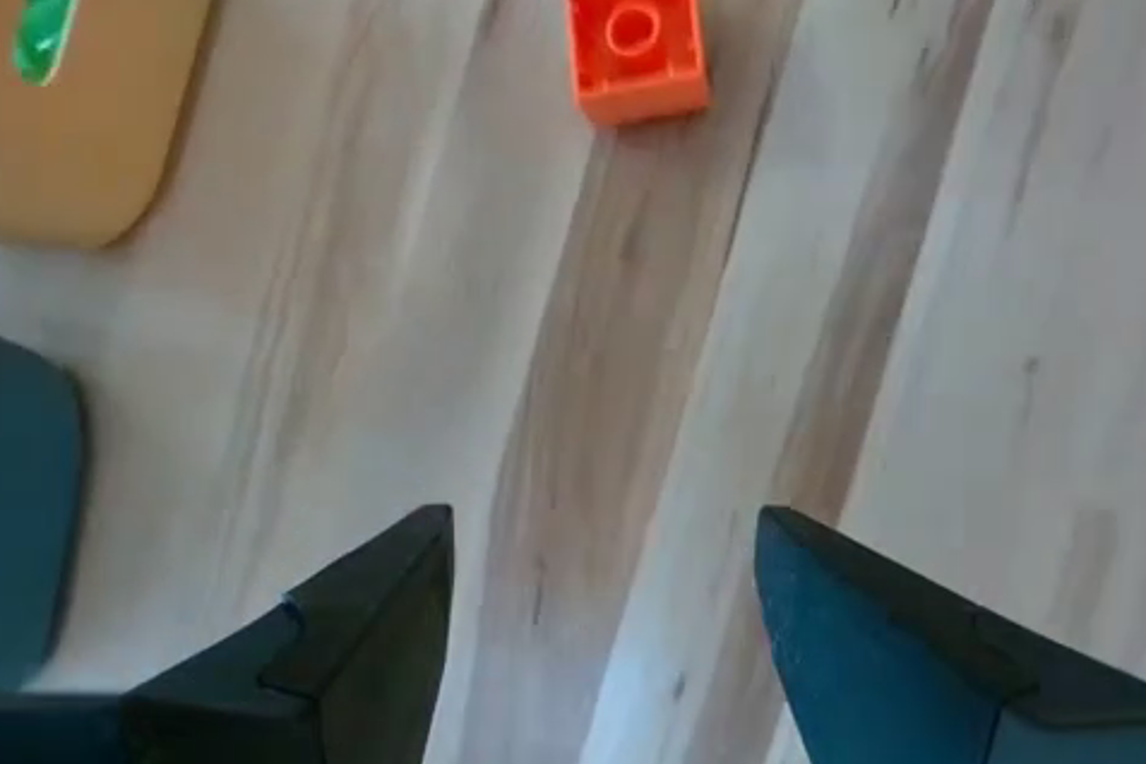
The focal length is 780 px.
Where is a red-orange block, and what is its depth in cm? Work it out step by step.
Pixel: (633, 18)
Edges: (571, 54), (699, 35)
Size in the image = √((699 − 571)² + (54 − 35)²) = 129 px
True size ≈ 3.2 cm
Distance = focal length × true size / size in the image = 780 × 3.2 / 129 = 19.3 cm
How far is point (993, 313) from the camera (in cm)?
18.3
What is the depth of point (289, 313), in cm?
23.7
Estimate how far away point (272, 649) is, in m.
0.065
